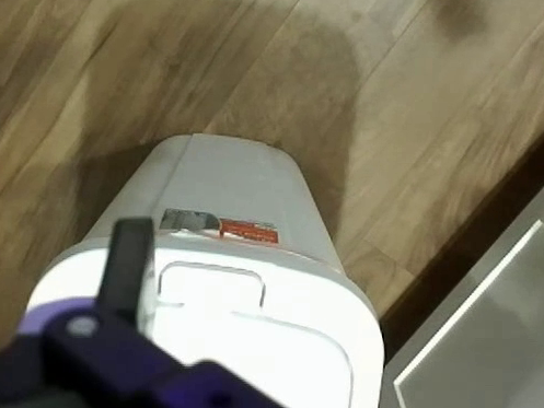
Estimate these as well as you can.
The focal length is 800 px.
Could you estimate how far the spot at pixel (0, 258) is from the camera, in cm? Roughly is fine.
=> 129
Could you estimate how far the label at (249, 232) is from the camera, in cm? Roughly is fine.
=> 75
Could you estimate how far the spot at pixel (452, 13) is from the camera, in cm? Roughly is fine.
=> 118
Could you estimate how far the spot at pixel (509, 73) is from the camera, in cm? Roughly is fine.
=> 121
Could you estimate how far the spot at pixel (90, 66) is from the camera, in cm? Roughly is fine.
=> 120
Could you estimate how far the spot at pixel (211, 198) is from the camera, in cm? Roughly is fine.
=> 86
